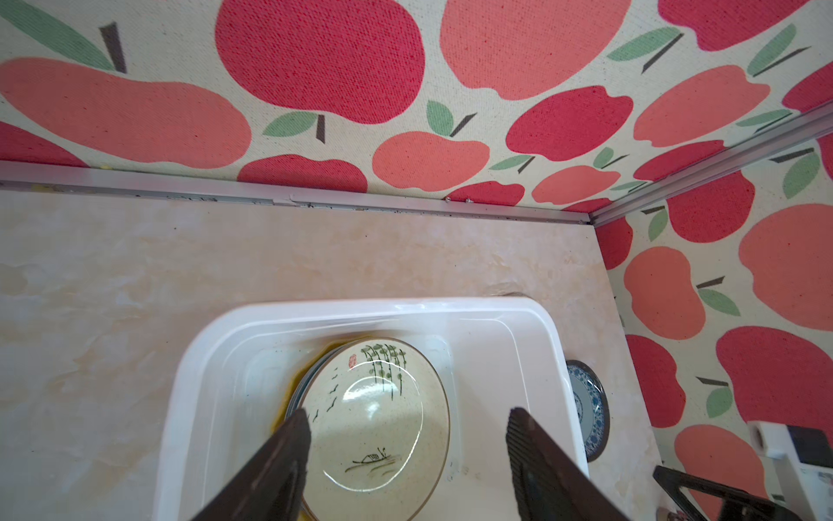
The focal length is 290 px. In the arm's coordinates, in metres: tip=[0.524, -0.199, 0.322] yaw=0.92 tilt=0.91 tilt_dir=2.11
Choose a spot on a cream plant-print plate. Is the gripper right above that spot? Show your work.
Cream plant-print plate: at (373, 413)
Where the gripper would land: (311, 386)
Error right in the picture ≈ 0.074 m
Error up in the picture ≈ -0.029 m
Picture right, in the arm's axes = (cos(yaw), sin(yaw)) = (cos(0.92), sin(0.92)) = (0.606, 0.796)
Picture up, in the arm's axes = (-sin(yaw), cos(yaw)) = (-0.796, 0.606)
Move = error right × picture right + error up × picture up = 0.074 × (0.606, 0.796) + (-0.029) × (-0.796, 0.606) = (0.068, 0.041) m
New position = tip + move = (0.524, -0.199) + (0.068, 0.041) = (0.592, -0.158) m
Length of the move = √(0.068² + 0.041²) = 0.079 m
Lined up (within 0.02 m)? 0.079 ≥ 0.02, so no
